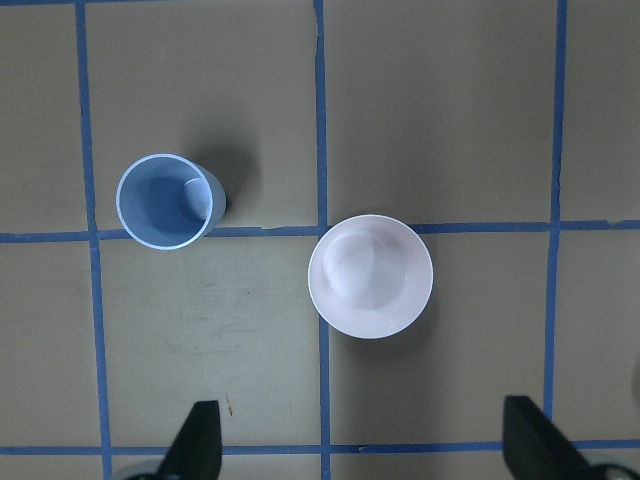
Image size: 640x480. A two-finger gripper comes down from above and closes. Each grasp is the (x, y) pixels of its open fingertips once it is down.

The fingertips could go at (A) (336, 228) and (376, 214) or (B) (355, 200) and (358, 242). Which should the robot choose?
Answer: B

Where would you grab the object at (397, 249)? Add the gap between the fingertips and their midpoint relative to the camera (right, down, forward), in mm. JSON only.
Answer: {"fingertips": [[381, 259], [432, 236]], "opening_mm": 56, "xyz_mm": [85, 7, 466]}

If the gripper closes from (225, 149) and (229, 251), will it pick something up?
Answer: No

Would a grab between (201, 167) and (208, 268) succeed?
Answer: No

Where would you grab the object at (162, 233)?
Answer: [[171, 150], [176, 253]]

